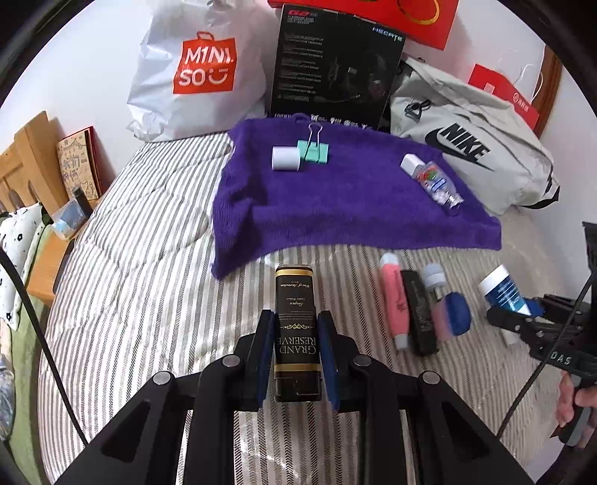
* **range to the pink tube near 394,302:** 17.1 centimeters.
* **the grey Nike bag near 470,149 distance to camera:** 27.9 centimeters.
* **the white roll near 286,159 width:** 3.3 centimeters.
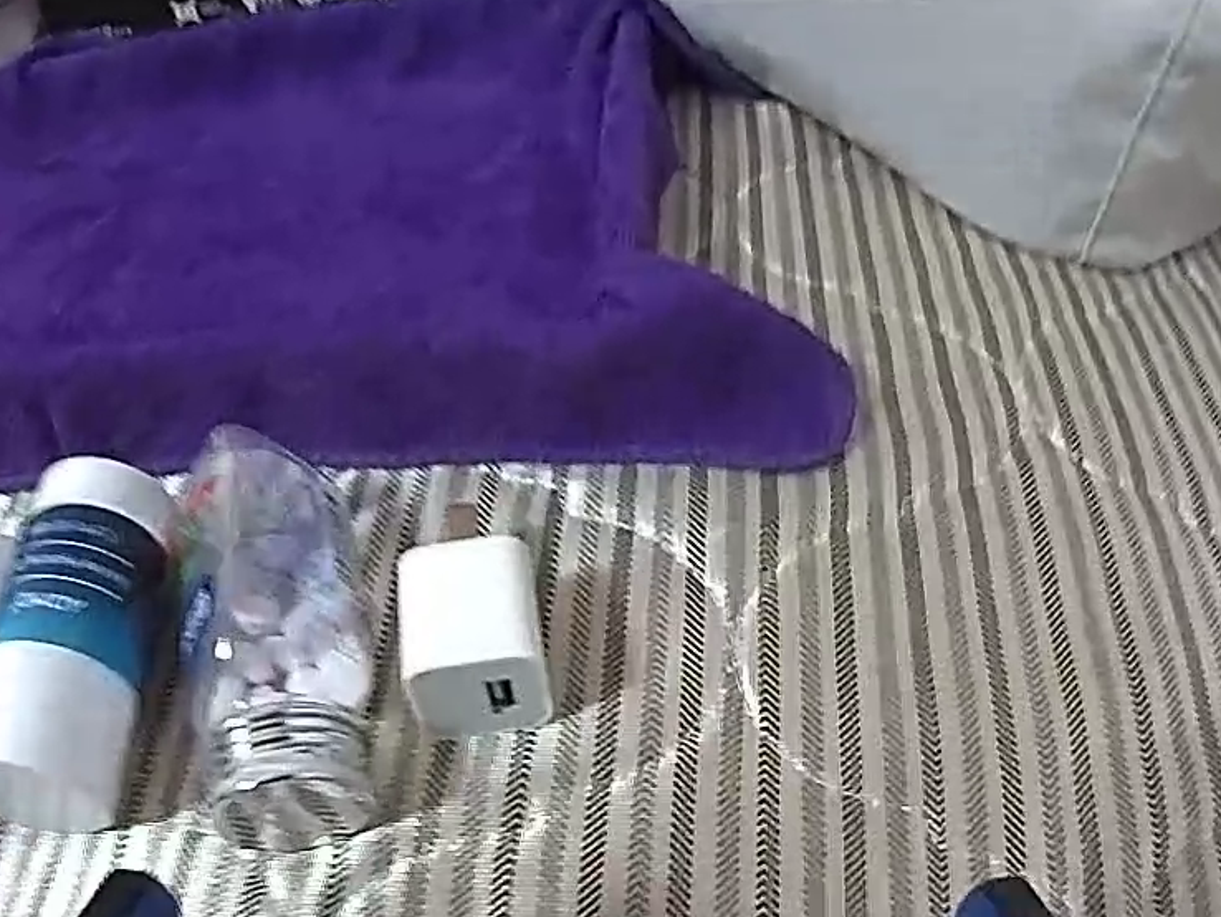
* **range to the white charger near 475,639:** 18.2 centimeters.
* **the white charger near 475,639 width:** 2.6 centimeters.
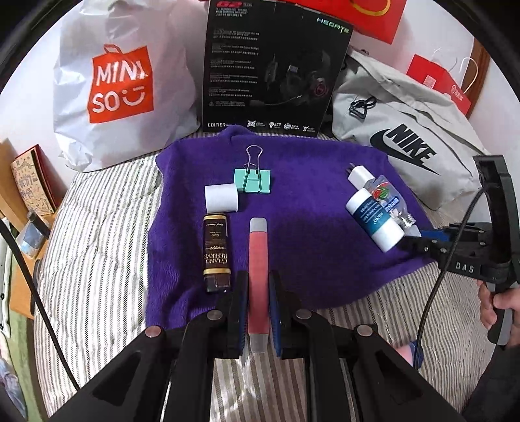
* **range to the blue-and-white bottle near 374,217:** 19.5 centimeters.
